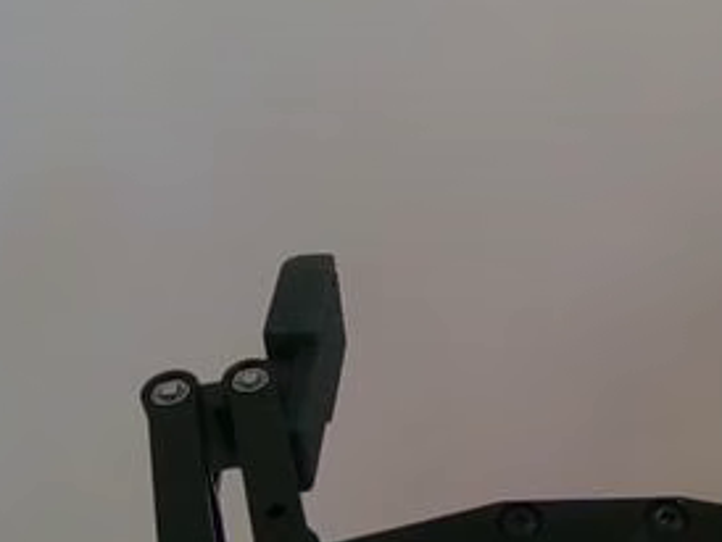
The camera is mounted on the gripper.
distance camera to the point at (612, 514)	5 inches.
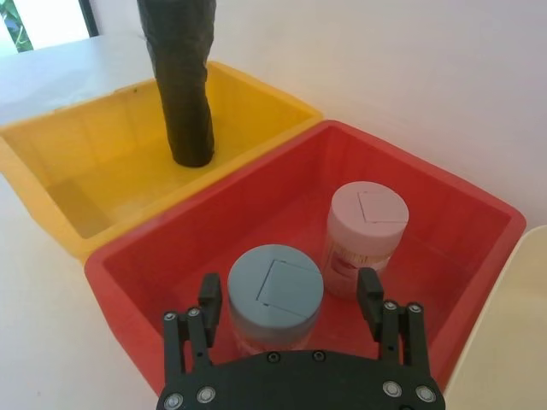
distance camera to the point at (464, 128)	11 inches.
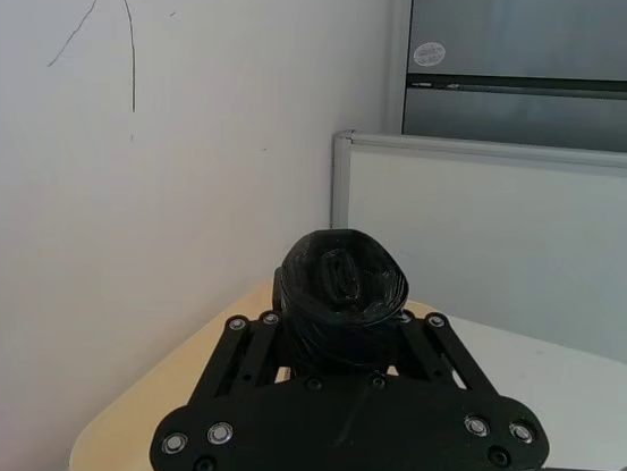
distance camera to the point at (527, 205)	28 inches.
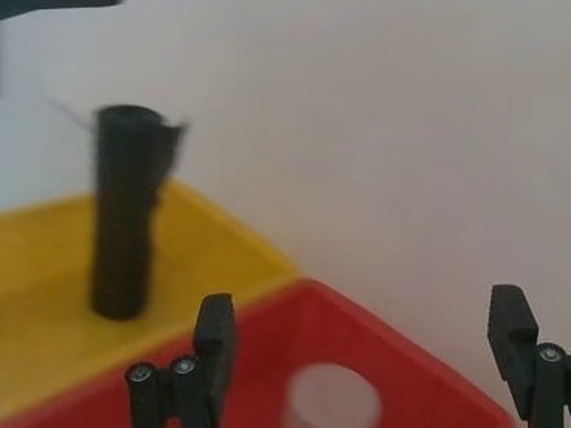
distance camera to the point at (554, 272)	14 inches.
